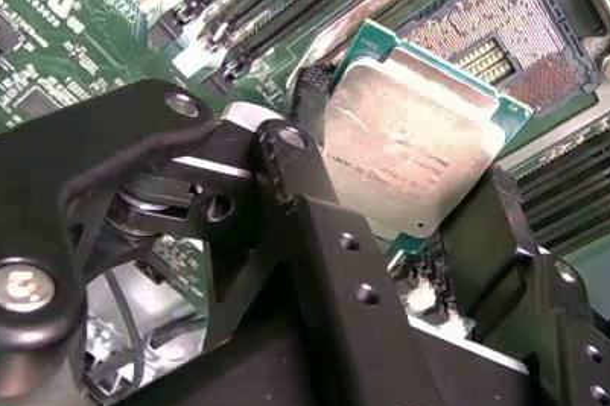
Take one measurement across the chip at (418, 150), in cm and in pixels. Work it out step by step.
Real size ≈ 4.1 cm
Endpoints: (327, 98), (474, 182)
Size in the image = √((474 − 327)² + (182 − 98)²) = 169 px
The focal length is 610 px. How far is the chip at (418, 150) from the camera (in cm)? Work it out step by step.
Distance = focal length × real size / size in the image = 610 × 4.1 / 169 = 14.8 cm
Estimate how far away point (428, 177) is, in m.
0.147
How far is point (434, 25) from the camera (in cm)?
17.7
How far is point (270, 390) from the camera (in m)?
0.069
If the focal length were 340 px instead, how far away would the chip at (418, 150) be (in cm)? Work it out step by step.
Distance = focal length × real size / size in the image = 340 × 4.1 / 169 = 8.2 cm
